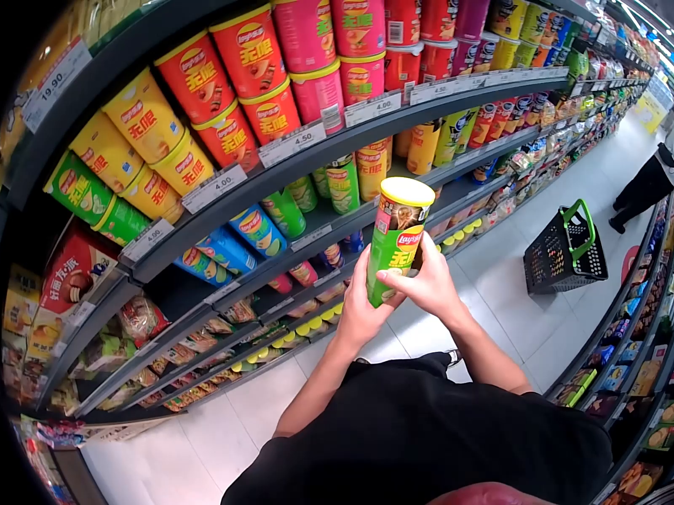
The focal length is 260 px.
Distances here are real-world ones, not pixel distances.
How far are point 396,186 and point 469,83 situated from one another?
0.987ft

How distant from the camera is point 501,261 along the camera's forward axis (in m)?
1.50

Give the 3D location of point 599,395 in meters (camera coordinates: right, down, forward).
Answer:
(1.432, 0.810, 0.686)

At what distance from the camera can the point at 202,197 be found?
333 mm

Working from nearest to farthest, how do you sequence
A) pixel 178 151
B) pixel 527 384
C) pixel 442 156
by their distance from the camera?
pixel 178 151
pixel 527 384
pixel 442 156

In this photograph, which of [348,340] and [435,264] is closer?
[435,264]

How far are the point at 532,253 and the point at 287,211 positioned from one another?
1.56 meters

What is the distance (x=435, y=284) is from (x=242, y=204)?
1.053 ft

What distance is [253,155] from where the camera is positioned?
344 millimetres

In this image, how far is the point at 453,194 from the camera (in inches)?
36.24

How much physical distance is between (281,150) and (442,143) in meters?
0.41

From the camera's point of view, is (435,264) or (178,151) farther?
(435,264)

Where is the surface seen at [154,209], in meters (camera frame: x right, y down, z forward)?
(-0.269, -0.064, 0.305)

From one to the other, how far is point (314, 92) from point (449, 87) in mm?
250

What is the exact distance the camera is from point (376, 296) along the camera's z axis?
0.41m

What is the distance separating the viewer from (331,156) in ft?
1.35

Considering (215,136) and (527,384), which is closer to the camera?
(215,136)

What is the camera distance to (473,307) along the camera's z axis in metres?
1.50

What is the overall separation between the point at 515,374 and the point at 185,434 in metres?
1.95

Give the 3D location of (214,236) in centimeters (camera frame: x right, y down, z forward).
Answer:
(-22.2, -2.9, 43.0)

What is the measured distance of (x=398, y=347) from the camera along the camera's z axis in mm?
1411

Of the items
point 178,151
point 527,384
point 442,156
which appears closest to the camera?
point 178,151

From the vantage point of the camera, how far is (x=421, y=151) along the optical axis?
1.869 ft
